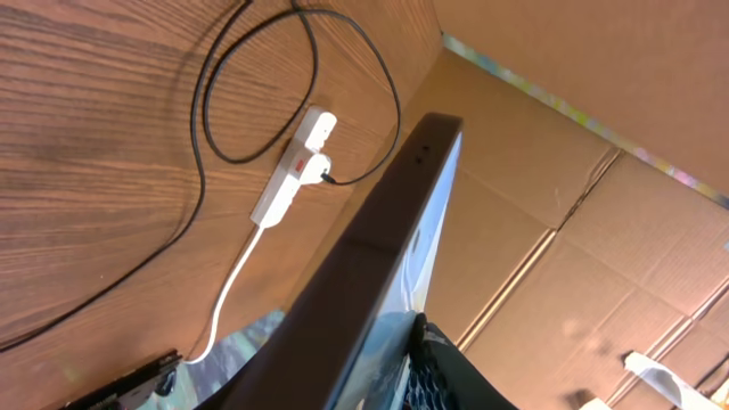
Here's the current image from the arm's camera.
What distance is the point at (173, 271) from the camera at in cm? Tell me briefly.
Close to 50.0 cm.

What distance is the point at (515, 141) from the camera at in cm? Tell me briefly.
Close to 82.9 cm.

What distance is the point at (181, 279) from the camera at in cm? Tell me briefly.
Close to 52.8 cm.

What distance is the point at (84, 231) from the camera at in cm? Tell me briefly.
Close to 34.0 cm.

What distance is the point at (120, 199) from the camera at in cm? Tell me briefly.
Close to 35.2 cm.

